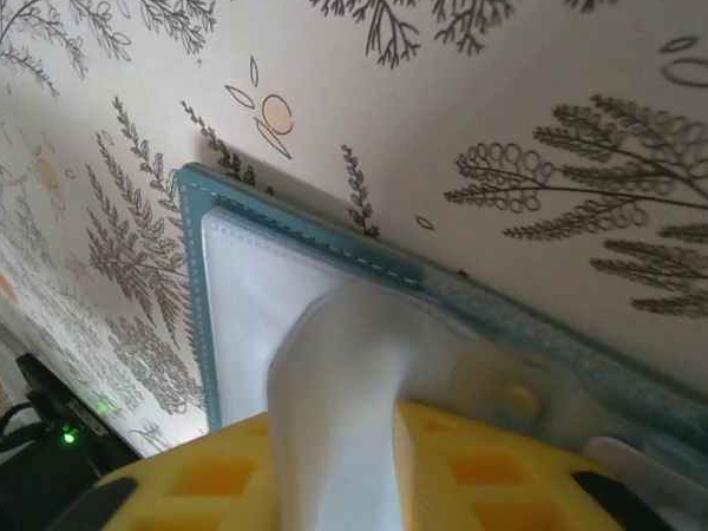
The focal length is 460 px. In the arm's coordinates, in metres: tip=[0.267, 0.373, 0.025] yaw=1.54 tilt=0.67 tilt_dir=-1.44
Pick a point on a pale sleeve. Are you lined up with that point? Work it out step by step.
Pale sleeve: at (332, 354)
Where the gripper would land if it went straight down: (359, 415)
Gap right in the picture ~ -0.007 m
Gap up in the picture ~ 0.012 m
Picture right, in the arm's axes = (cos(yaw), sin(yaw)) = (cos(1.54), sin(1.54)) = (0.031, 1.000)
Picture up, in the arm's axes = (-sin(yaw), cos(yaw)) = (-1.000, 0.031)
Move = gap right * picture right + gap up * picture up = -0.007 * (0.031, 1.000) + 0.012 * (-1.000, 0.031) = (-0.012, -0.007) m
New position = tip + move = (0.267, 0.373) + (-0.012, -0.007) = (0.255, 0.366) m
Length of the move = sqrt((-0.012)**2 + (-0.007)**2) = 0.014 m
Lined up (within 0.02 m)? 0.014 < 0.02, so yes
